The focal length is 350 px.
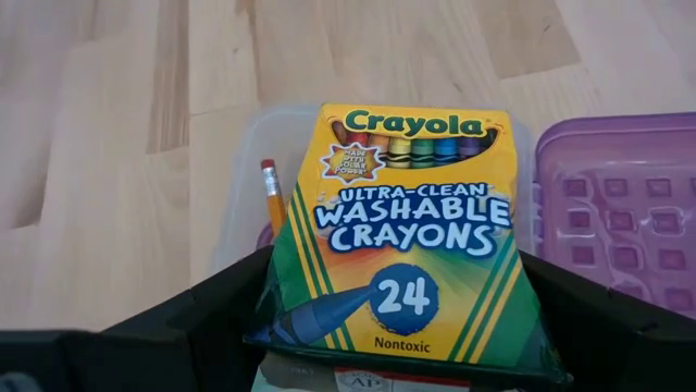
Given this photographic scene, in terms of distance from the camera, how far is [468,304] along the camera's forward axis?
3.05 inches

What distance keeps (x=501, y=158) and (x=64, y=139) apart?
263 mm

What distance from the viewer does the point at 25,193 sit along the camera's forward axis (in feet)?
0.71

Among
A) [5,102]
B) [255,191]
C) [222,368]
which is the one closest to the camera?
[222,368]

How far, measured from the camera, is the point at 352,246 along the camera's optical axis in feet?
0.29

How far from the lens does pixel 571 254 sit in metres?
0.15

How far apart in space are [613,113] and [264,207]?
0.644 feet

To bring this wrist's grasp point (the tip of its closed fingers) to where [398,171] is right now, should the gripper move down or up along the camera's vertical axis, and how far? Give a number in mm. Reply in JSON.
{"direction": "up", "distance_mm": 26}

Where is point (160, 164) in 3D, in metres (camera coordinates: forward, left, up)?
(0.212, 0.115, 0.020)

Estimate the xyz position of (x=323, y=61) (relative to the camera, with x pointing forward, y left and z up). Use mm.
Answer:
(221, 17, 86)

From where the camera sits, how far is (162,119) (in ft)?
0.73

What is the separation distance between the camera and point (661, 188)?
151mm

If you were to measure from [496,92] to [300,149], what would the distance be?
0.12 meters

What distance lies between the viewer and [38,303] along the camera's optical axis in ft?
0.64

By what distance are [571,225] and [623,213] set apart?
0.02m

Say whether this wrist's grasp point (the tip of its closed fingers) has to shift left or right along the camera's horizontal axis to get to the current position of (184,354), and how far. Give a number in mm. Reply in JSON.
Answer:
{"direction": "left", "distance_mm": 38}

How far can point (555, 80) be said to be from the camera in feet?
0.65

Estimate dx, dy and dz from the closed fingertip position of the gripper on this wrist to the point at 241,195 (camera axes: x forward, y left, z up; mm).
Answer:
(90, 72, 20)

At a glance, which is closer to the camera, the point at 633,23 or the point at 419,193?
the point at 419,193

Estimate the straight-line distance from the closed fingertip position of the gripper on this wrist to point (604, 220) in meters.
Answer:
0.11

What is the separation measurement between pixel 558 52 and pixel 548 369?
0.646ft

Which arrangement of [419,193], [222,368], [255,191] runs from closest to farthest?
[222,368]
[419,193]
[255,191]

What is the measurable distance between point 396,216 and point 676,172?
0.14m

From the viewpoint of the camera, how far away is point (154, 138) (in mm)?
218

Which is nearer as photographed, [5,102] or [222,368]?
[222,368]

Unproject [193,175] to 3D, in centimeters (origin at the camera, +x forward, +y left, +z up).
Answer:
(20.7, 9.3, 1.3)

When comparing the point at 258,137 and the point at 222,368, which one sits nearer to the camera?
the point at 222,368
